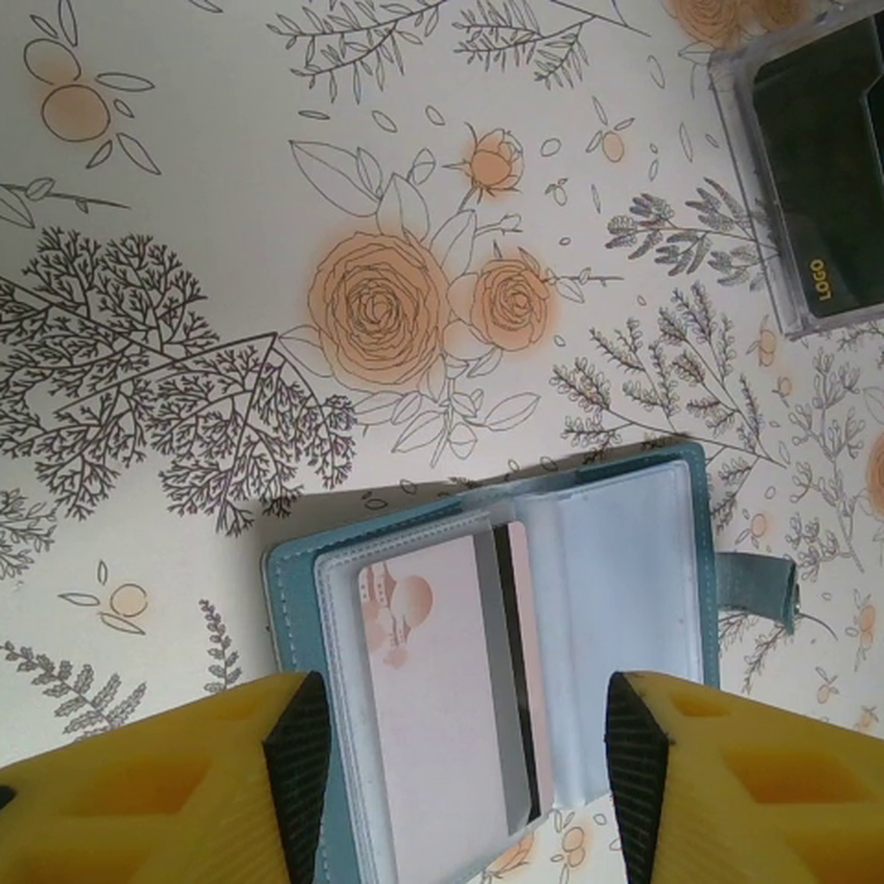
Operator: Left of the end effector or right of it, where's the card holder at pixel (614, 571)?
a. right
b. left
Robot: a
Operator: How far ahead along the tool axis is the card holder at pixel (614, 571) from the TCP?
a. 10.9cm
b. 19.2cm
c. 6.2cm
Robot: a
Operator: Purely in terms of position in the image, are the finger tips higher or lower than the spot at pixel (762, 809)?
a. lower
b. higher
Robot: b
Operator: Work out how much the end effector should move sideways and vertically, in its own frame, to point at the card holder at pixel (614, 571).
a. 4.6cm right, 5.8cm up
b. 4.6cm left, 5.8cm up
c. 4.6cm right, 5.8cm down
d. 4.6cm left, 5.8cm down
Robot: c
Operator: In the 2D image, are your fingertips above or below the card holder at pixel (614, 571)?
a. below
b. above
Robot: a
